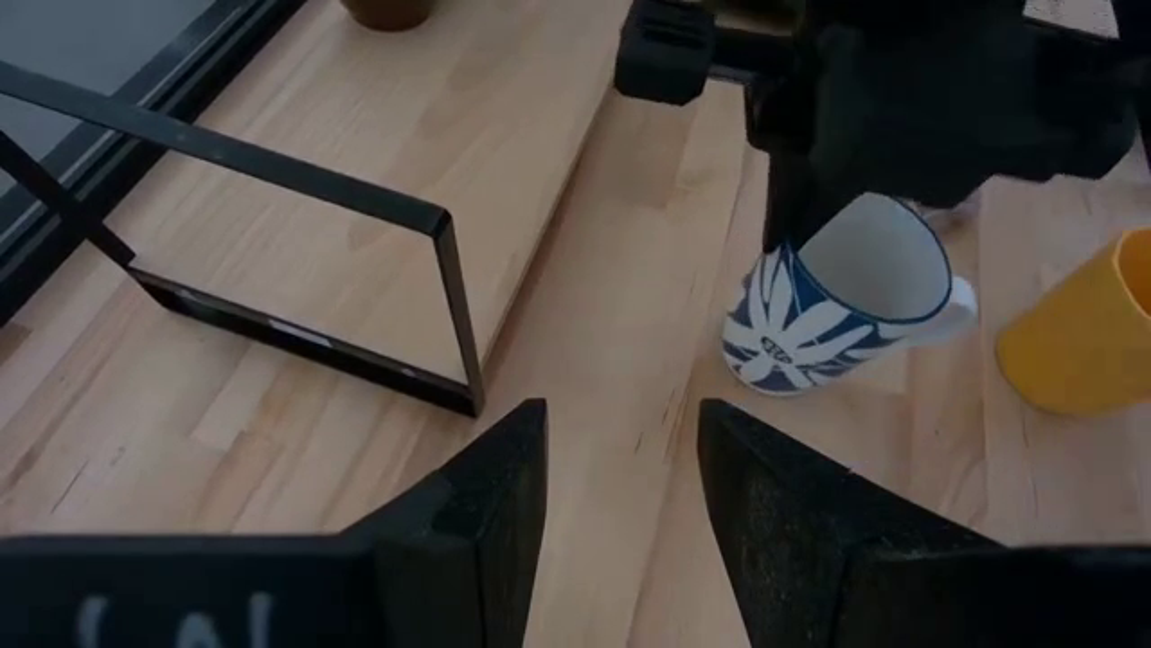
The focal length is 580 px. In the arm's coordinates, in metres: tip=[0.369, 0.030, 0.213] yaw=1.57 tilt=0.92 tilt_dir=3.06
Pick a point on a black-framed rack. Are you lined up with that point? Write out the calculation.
Black-framed rack: pixel (205, 144)
Where the gripper would land if it went straight down: (557, 600)
Offset right in the image ~ -0.124 m
Offset up in the image ~ 0.102 m
Image right, in the arm's axes = (cos(yaw), sin(yaw)) = (cos(1.57), sin(1.57)) = (0.001, 1.000)
Image up, in the arm's axes = (-sin(yaw), cos(yaw)) = (-1.000, 0.001)
Move = offset right * image right + offset up * image up = -0.124 * (0.001, 1.000) + 0.102 * (-1.000, 0.001) = (-0.102, -0.124) m
Target = tip + move = (0.369, 0.030) + (-0.102, -0.124) = (0.267, -0.094) m
Length of the move = sqrt((-0.102)**2 + (-0.124)**2) = 0.161 m
Lined up (within 0.02 m)? 0.161 >= 0.02, so no
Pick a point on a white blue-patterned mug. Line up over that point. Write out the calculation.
White blue-patterned mug: pixel (885, 270)
Where the gripper would land if it went straight down: (557, 600)
Offset right in the image ~ 0.165 m
Offset up in the image ~ 0.149 m
Image right, in the arm's axes = (cos(yaw), sin(yaw)) = (cos(1.57), sin(1.57)) = (0.001, 1.000)
Image up, in the arm's axes = (-sin(yaw), cos(yaw)) = (-1.000, 0.001)
Move = offset right * image right + offset up * image up = 0.165 * (0.001, 1.000) + 0.149 * (-1.000, 0.001) = (-0.149, 0.165) m
Target = tip + move = (0.369, 0.030) + (-0.149, 0.165) = (0.220, 0.195) m
Length of the move = sqrt((-0.149)**2 + 0.165**2) = 0.222 m
Lined up before moving (within 0.02 m)? 0.222 >= 0.02, so no
